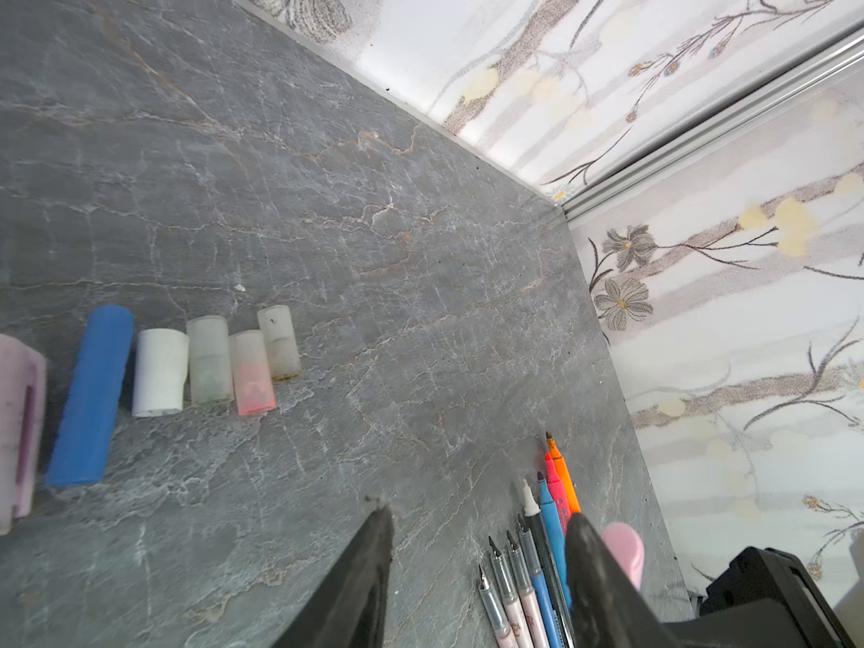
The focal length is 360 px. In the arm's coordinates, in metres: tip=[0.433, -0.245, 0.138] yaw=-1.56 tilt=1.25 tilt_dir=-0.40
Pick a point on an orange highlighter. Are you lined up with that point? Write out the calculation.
Orange highlighter: pixel (552, 446)
Where the gripper would land if it went straight down: (259, 552)
Offset right in the picture ≈ 0.256 m
Offset up in the picture ≈ 0.095 m
Picture right, in the arm's axes = (cos(yaw), sin(yaw)) = (cos(-1.56), sin(-1.56)) = (0.011, -1.000)
Picture up, in the arm's axes = (-sin(yaw), cos(yaw)) = (1.000, 0.011)
Move = offset right * picture right + offset up * picture up = 0.256 * (0.011, -1.000) + 0.095 * (1.000, 0.011) = (0.098, -0.255) m
Goal = tip + move = (0.433, -0.245) + (0.098, -0.255) = (0.531, -0.500) m
Length of the move = sqrt(0.098^2 + (-0.255)^2) = 0.273 m
Lined up (within 0.02 m)? 0.273 >= 0.02, so no
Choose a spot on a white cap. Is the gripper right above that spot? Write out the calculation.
White cap: pixel (160, 376)
Where the gripper would land if it went straight down: (259, 552)
Offset right in the picture ≈ -0.061 m
Offset up in the picture ≈ 0.053 m
Picture right, in the arm's axes = (cos(yaw), sin(yaw)) = (cos(-1.56), sin(-1.56)) = (0.011, -1.000)
Picture up, in the arm's axes = (-sin(yaw), cos(yaw)) = (1.000, 0.011)
Move = offset right * picture right + offset up * picture up = -0.061 * (0.011, -1.000) + 0.053 * (1.000, 0.011) = (0.052, 0.062) m
Goal = tip + move = (0.433, -0.245) + (0.052, 0.062) = (0.485, -0.183) m
Length of the move = sqrt(0.052^2 + 0.062^2) = 0.081 m
Lined up (within 0.02 m)? 0.081 >= 0.02, so no
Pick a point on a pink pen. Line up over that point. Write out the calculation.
Pink pen: pixel (555, 484)
Where the gripper would land if it went straight down: (259, 552)
Offset right in the picture ≈ 0.254 m
Offset up in the picture ≈ 0.061 m
Picture right, in the arm's axes = (cos(yaw), sin(yaw)) = (cos(-1.56), sin(-1.56)) = (0.011, -1.000)
Picture up, in the arm's axes = (-sin(yaw), cos(yaw)) = (1.000, 0.011)
Move = offset right * picture right + offset up * picture up = 0.254 * (0.011, -1.000) + 0.061 * (1.000, 0.011) = (0.064, -0.253) m
Goal = tip + move = (0.433, -0.245) + (0.064, -0.253) = (0.497, -0.498) m
Length of the move = sqrt(0.064^2 + (-0.253)^2) = 0.261 m
Lined up before the move (within 0.02 m)? 0.261 >= 0.02, so no
